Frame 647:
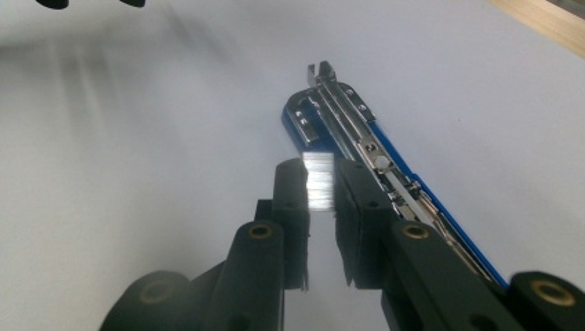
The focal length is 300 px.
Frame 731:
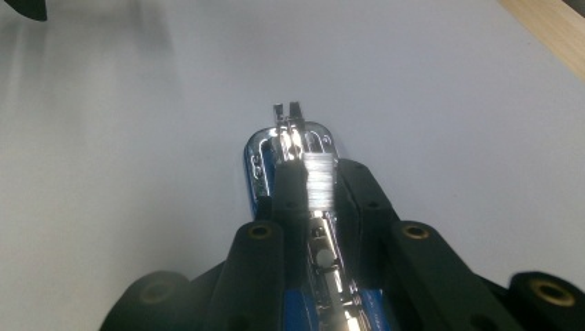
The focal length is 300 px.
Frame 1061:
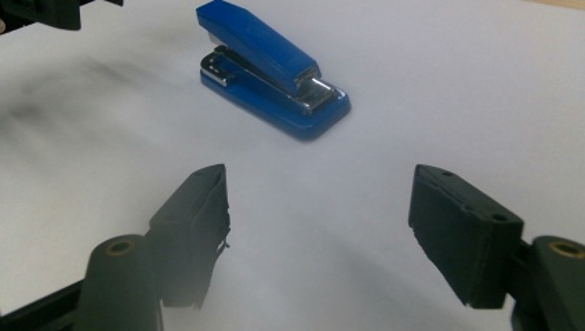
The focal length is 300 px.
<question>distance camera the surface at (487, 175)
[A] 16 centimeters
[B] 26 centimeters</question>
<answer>[A] 16 centimeters</answer>
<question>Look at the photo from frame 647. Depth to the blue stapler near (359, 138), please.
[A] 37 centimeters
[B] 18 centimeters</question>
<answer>[B] 18 centimeters</answer>
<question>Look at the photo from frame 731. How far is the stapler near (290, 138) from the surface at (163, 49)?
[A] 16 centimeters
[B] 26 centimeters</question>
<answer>[A] 16 centimeters</answer>
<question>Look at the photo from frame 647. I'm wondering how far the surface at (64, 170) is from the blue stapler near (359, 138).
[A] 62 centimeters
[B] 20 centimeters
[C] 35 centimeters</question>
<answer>[B] 20 centimeters</answer>
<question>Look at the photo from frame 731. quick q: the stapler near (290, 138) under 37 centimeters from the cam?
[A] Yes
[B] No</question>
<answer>[A] Yes</answer>
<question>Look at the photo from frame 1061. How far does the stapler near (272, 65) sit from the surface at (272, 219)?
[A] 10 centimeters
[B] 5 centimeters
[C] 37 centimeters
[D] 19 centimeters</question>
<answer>[A] 10 centimeters</answer>
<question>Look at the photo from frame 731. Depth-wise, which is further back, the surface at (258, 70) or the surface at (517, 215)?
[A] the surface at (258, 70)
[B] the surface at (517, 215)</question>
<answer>[A] the surface at (258, 70)</answer>
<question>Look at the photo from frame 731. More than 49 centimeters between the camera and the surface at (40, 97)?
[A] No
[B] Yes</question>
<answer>[A] No</answer>
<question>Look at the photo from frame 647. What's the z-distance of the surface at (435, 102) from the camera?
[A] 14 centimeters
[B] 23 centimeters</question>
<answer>[B] 23 centimeters</answer>
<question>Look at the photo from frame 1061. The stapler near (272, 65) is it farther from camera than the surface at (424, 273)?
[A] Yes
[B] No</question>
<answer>[A] Yes</answer>
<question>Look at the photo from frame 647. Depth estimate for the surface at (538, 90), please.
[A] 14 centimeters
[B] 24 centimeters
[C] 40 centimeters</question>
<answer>[B] 24 centimeters</answer>
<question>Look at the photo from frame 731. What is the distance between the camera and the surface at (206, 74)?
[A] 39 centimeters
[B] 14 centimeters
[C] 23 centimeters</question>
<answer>[C] 23 centimeters</answer>
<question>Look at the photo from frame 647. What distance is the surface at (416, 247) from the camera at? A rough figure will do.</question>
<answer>6 centimeters</answer>
